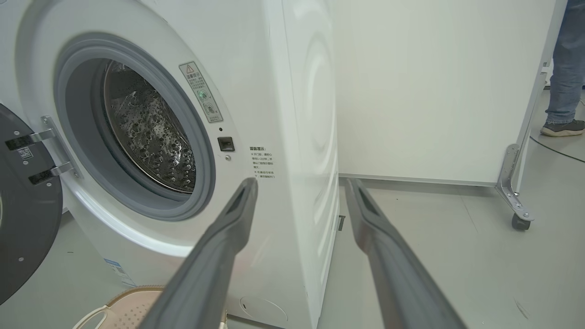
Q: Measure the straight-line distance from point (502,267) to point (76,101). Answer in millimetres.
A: around 1065 millimetres
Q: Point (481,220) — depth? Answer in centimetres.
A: around 74.3 centimetres
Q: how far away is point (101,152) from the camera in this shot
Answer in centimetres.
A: around 46.5 centimetres
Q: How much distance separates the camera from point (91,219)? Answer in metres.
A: around 0.515 metres
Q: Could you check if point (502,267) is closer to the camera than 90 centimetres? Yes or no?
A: yes
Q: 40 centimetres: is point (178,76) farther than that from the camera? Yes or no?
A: no
